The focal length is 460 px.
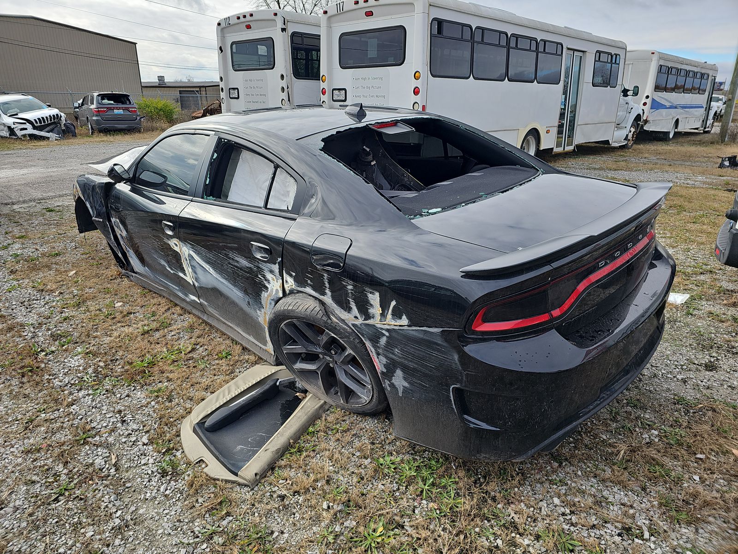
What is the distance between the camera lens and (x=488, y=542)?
1.84 m

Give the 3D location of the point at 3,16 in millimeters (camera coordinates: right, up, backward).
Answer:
(-21363, 15209, -27203)

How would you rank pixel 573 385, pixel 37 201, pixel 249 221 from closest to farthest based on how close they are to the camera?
pixel 573 385 < pixel 249 221 < pixel 37 201

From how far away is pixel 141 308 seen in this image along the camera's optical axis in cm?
389

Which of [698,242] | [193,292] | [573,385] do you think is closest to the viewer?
[573,385]

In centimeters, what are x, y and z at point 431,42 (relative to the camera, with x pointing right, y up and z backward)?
(106, 399, -792)

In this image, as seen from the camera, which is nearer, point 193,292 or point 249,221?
point 249,221

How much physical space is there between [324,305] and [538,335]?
974mm

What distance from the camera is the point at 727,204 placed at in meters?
7.34

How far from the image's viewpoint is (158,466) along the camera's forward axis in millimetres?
2281

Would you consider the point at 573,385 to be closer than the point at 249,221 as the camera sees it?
Yes

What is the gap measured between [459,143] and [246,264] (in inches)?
71.5

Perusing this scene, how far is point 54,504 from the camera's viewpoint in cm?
207

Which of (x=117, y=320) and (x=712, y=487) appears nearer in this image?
(x=712, y=487)

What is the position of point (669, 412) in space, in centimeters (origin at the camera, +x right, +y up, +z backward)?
(163, -73, -252)

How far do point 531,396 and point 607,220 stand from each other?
2.79ft

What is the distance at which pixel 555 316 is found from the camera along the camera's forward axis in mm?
1792

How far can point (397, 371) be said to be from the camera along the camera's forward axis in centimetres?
196

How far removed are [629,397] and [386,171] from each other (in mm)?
2146

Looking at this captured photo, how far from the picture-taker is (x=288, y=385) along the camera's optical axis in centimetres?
279

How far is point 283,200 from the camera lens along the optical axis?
2.46 m

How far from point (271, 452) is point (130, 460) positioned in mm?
726

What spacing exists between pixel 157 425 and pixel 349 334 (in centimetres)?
128
